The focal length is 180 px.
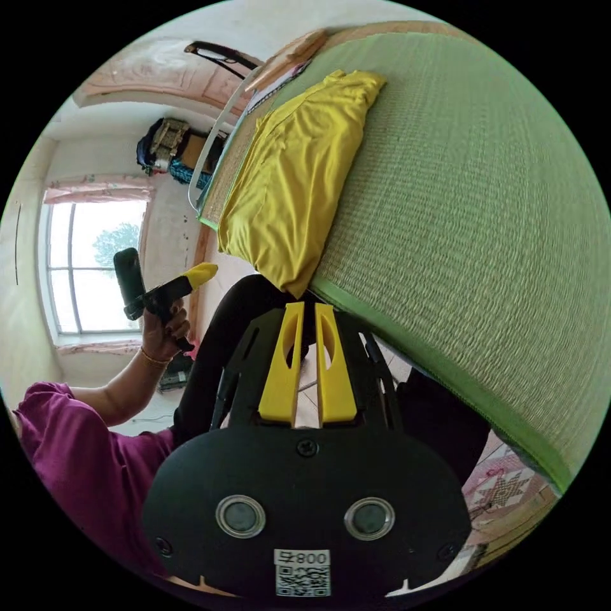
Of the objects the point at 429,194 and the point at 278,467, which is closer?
the point at 278,467

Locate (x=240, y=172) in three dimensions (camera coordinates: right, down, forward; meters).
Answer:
(-0.160, -0.327, 0.333)

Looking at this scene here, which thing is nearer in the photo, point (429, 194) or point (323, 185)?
point (429, 194)

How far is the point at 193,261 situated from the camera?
8.062ft

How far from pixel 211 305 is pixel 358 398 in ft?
8.28

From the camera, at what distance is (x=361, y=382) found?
0.07 metres

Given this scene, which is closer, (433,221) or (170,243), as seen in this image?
(433,221)

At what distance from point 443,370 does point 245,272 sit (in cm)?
166.6

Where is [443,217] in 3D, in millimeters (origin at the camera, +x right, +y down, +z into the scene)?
(118, -80, 116)

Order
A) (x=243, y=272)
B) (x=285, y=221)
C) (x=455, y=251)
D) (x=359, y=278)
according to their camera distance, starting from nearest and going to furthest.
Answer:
(x=455, y=251) → (x=359, y=278) → (x=285, y=221) → (x=243, y=272)

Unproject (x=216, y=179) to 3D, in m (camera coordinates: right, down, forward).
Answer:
(-0.371, -0.527, 0.556)

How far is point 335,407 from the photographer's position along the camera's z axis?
0.06 metres

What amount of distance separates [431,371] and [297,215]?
0.737 feet

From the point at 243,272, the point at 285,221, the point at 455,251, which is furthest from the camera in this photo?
the point at 243,272

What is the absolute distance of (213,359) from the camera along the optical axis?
253mm

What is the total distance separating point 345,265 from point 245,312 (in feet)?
0.53

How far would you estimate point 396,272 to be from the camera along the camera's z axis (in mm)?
147

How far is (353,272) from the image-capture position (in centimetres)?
17.5

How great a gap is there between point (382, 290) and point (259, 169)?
1.112ft

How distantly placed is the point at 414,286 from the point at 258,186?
319mm

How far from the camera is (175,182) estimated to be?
1654 mm

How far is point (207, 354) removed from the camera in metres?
0.26

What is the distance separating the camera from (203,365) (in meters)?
0.26
